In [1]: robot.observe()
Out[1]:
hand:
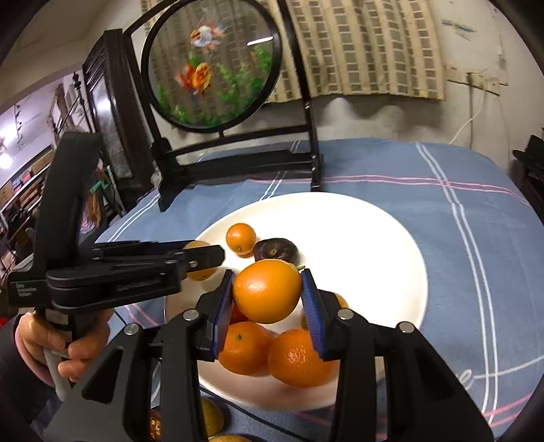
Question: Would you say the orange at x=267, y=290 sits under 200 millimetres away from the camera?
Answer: yes

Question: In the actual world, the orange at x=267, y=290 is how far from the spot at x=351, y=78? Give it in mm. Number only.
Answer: 862

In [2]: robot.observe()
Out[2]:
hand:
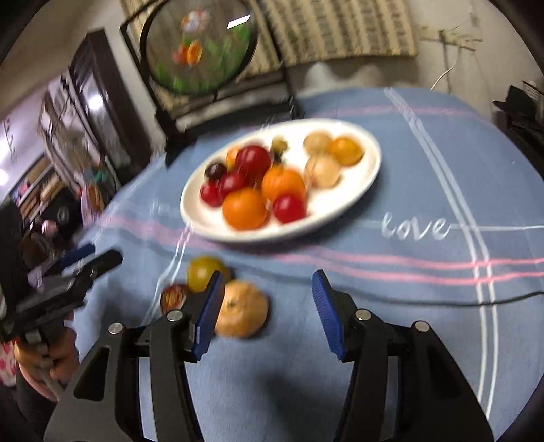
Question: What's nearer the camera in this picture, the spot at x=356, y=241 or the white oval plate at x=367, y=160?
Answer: spot at x=356, y=241

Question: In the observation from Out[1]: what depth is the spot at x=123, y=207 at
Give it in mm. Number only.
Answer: 1587

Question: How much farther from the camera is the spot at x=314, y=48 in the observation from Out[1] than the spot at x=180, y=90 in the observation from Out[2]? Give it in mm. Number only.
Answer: 224

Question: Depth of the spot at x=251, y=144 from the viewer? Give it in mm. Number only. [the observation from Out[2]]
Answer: 209

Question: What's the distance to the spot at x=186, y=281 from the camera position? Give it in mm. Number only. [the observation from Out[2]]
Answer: 198

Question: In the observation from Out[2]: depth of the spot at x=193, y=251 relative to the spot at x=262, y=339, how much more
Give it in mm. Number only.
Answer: 88

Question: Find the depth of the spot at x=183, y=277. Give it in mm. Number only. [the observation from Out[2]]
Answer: 204

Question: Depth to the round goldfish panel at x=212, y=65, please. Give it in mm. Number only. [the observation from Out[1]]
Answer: 279

